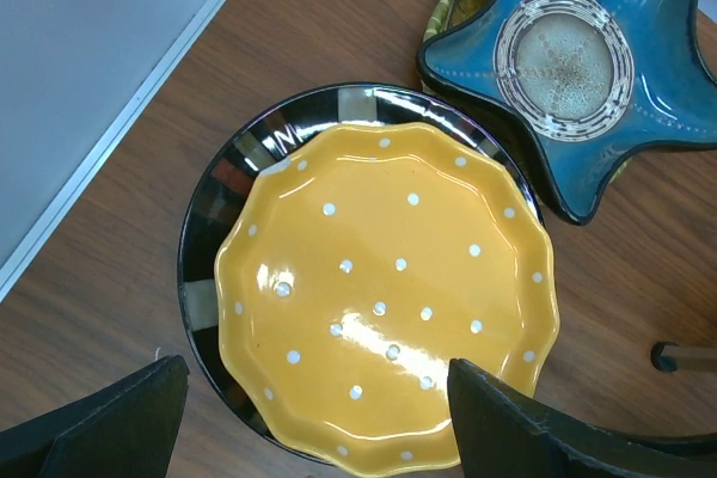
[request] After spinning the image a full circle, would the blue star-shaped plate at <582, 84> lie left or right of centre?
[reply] Right
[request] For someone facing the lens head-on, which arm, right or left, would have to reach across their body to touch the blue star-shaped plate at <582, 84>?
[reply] Right
